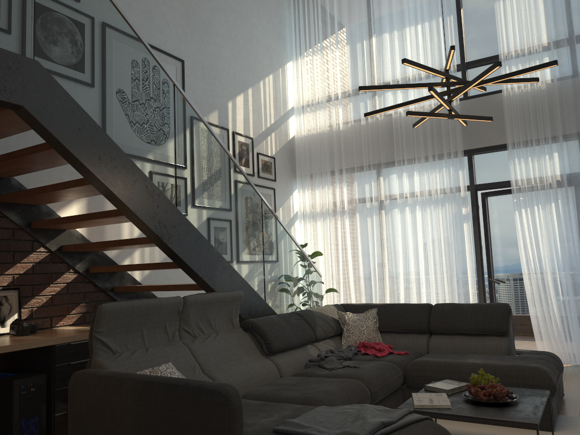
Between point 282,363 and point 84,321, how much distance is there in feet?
5.63

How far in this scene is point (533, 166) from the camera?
218 inches

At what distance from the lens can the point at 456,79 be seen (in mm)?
3092

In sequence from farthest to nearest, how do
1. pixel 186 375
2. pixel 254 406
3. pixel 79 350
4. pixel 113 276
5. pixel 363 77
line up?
pixel 363 77
pixel 113 276
pixel 79 350
pixel 186 375
pixel 254 406

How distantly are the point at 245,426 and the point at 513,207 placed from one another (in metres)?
4.83

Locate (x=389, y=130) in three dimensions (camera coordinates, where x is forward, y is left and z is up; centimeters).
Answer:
(663, -131, 115)

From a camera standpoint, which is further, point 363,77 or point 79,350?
point 363,77

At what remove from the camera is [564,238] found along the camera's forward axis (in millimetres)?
5443

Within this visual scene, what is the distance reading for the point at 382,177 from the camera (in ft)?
21.7

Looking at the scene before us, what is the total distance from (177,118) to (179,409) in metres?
2.11

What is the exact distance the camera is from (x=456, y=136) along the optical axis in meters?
6.14

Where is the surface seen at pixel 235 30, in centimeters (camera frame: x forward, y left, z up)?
(631, 69, 234)

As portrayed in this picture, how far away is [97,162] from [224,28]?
377 cm

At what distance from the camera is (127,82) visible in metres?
3.22

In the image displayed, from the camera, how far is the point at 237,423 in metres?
2.06

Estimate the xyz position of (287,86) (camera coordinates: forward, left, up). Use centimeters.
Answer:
(730, 4, 190)

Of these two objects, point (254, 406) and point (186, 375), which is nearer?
point (254, 406)

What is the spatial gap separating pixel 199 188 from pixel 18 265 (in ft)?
4.71

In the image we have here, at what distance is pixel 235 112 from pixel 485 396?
4.44 metres

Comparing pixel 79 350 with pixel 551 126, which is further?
pixel 551 126

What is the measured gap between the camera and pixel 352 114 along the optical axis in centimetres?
685

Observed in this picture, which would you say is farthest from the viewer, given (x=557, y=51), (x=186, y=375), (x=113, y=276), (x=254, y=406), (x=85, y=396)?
(x=557, y=51)

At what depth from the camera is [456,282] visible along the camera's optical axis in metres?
5.91
